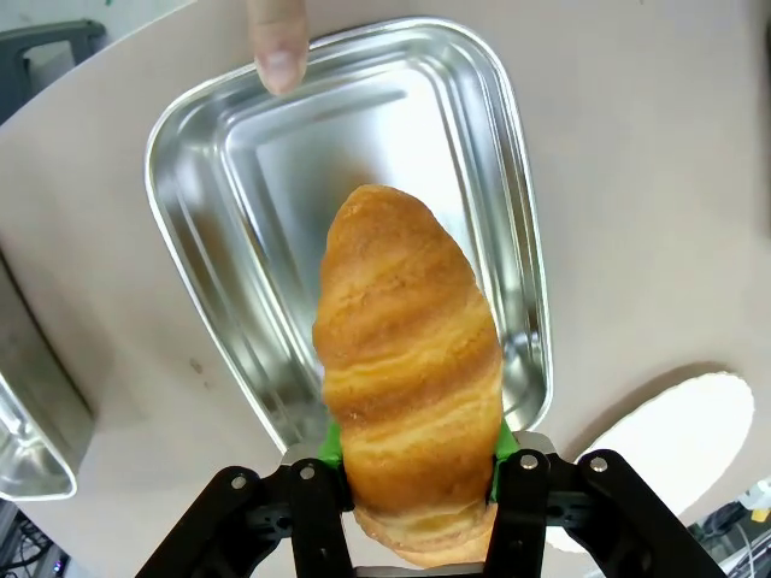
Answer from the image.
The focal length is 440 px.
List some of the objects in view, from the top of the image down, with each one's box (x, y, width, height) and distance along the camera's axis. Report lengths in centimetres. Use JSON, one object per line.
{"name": "silver metal tray", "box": [146, 18, 406, 431], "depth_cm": 18.6}
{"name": "silver metal container", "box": [0, 255, 94, 247], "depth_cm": 18.6}
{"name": "white oval plate", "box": [547, 373, 207, 180], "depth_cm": 29.4}

